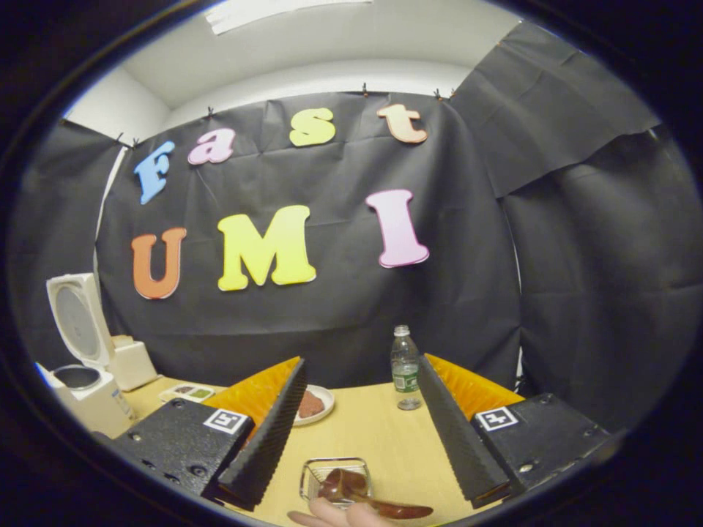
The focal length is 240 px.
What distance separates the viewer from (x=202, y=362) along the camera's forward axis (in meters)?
0.656

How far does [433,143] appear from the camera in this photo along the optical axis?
817 mm

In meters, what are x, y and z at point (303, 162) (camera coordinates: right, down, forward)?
(-0.184, -0.434, 0.810)

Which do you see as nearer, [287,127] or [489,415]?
[489,415]

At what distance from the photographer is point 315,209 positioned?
79.3 centimetres

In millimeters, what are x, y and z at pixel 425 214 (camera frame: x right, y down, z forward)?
(255, -194, 767)

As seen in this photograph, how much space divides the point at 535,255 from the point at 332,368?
80.5cm

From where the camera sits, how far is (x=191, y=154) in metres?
0.768

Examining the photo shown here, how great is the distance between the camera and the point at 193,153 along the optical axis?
2.527 feet

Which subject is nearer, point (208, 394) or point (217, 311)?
point (208, 394)

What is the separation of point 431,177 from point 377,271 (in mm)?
447

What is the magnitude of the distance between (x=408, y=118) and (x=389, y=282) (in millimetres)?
832

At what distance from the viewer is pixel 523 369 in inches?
25.43

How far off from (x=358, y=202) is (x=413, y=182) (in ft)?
0.721

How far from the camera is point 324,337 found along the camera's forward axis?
703mm

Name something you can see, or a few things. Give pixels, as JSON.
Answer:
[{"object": "white box", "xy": [129, 362]}, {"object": "water bottle", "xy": [406, 366]}, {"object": "holder", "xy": [333, 476]}, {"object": "spoon", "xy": [402, 511]}, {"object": "cooker", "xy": [84, 388]}]

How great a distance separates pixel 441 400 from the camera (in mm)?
92

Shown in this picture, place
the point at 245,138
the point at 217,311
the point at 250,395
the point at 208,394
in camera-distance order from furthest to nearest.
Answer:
the point at 245,138 → the point at 217,311 → the point at 208,394 → the point at 250,395
